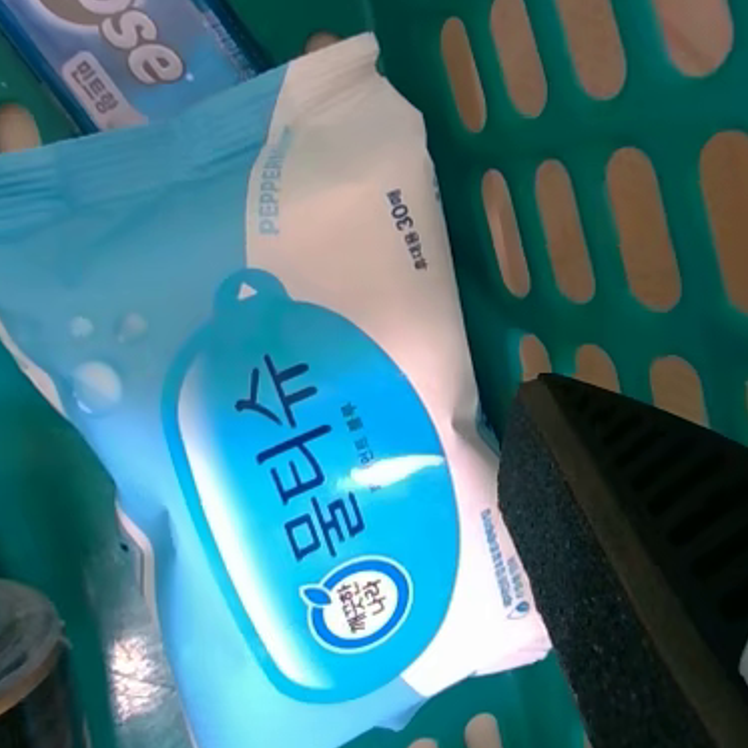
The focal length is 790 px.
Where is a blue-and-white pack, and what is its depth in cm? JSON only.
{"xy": [219, 281], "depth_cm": 13.3}
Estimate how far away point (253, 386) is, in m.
0.13
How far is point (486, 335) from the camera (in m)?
0.17
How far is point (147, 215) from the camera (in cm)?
13.6
